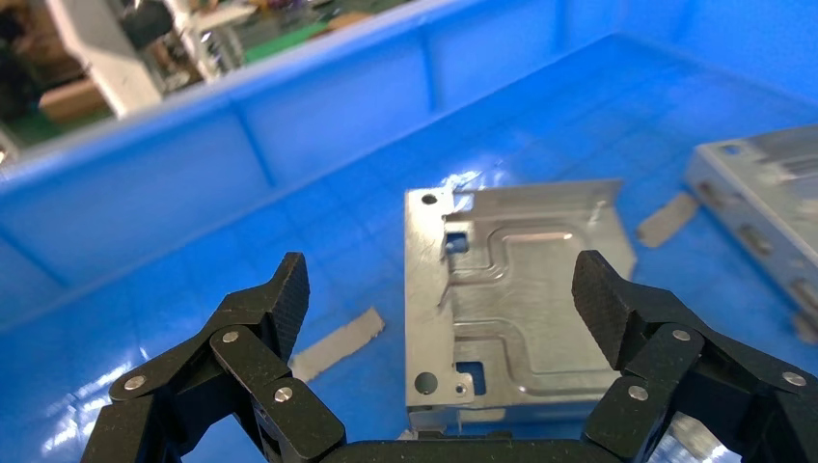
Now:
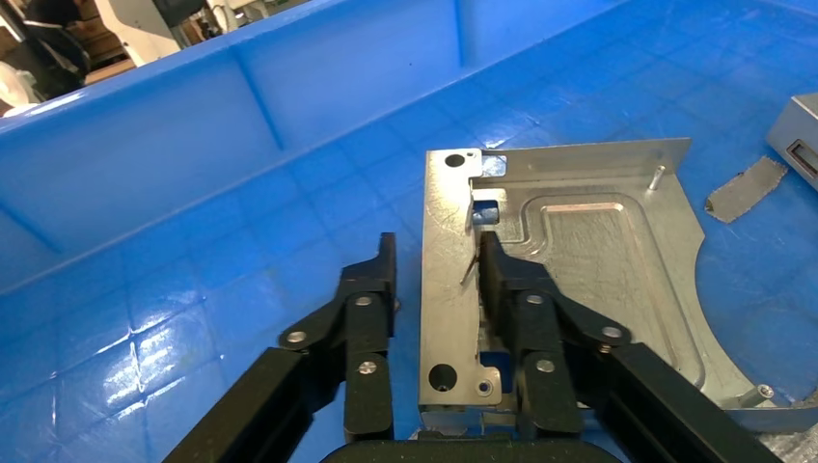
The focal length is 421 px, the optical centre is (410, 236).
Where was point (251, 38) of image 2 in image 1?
[249, 91]
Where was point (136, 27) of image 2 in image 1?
[100, 50]
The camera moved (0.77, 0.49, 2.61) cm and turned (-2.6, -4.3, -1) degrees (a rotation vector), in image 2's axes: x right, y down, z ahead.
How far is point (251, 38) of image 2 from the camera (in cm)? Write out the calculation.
Match in image 1: (249, 91)
Lens distortion: small
With the camera's turn undone = (249, 91) rotated by (2.6, 4.3, 1) degrees = (285, 71)
Shift in x = 285 - 251 = 34 px
Pixels from centre = 285 - 410 = -125 px
Depth = (focal length * move right - pixels from centre * move ahead) / shift = (421 * 0.77 - (-125) * 2.61) / 34 = (324.17 - (-326.25)) / 34 = 650.42 / 34 = 19.1 cm
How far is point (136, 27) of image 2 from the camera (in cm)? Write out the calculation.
Match in image 1: (100, 50)
Lens distortion: small
With the camera's turn undone = (100, 50) rotated by (2.6, 4.3, 1) degrees = (144, 32)
Shift in x = 144 - 136 = 8 px, too small to triangulate
Depth by eye ≈ 139.2 cm
